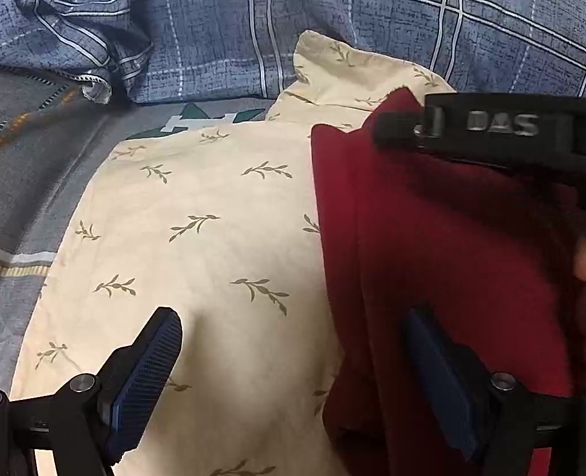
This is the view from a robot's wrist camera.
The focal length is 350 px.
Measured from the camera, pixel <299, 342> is 14.0 centimeters away.
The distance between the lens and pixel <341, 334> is 13.6 centimeters.
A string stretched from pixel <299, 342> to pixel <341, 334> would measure 1.8 centimeters.
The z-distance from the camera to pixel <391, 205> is 15.5 centimeters.
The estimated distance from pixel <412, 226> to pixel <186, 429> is 12.6 centimeters.
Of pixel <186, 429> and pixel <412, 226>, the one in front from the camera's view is pixel <186, 429>.
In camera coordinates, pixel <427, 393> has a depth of 9.1 centimeters.
